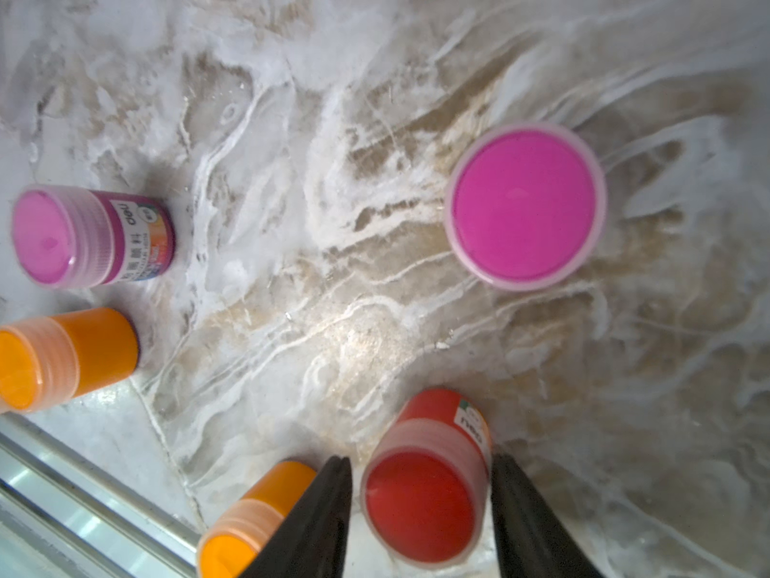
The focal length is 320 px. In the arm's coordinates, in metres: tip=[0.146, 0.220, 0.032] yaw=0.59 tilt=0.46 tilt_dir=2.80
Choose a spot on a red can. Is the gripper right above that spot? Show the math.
Red can: at (421, 511)
Spot straight below the gripper: (423, 472)
Error right in the picture ~ 0.003 m
Error up in the picture ~ -0.001 m
Picture right, in the arm's axes = (cos(yaw), sin(yaw)) = (cos(0.59), sin(0.59)) = (0.831, 0.556)
Picture up, in the arm's axes = (-sin(yaw), cos(yaw)) = (-0.556, 0.831)
Move = error right * picture right + error up * picture up = 0.003 * (0.831, 0.556) + (-0.001) * (-0.556, 0.831) = (0.003, 0.001) m
Target = tip + move = (0.146, 0.220) + (0.003, 0.001) = (0.149, 0.221) m
Length of the move = sqrt(0.003**2 + 0.001**2) = 0.003 m
Lined up (within 0.02 m)? 0.003 < 0.02, so yes
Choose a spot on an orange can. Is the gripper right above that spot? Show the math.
Orange can: at (250, 520)
Spot straight below the gripper: (423, 472)
Error right in the picture ~ -0.057 m
Error up in the picture ~ -0.022 m
Picture right, in the arm's axes = (cos(yaw), sin(yaw)) = (cos(0.59), sin(0.59)) = (0.831, 0.556)
Picture up, in the arm's axes = (-sin(yaw), cos(yaw)) = (-0.556, 0.831)
Move = error right * picture right + error up * picture up = -0.057 * (0.831, 0.556) + (-0.022) * (-0.556, 0.831) = (-0.035, -0.050) m
Target = tip + move = (0.146, 0.220) + (-0.035, -0.050) = (0.111, 0.170) m
Length of the move = sqrt((-0.035)**2 + (-0.050)**2) = 0.061 m
Lined up (within 0.02 m)? 0.061 >= 0.02, so no
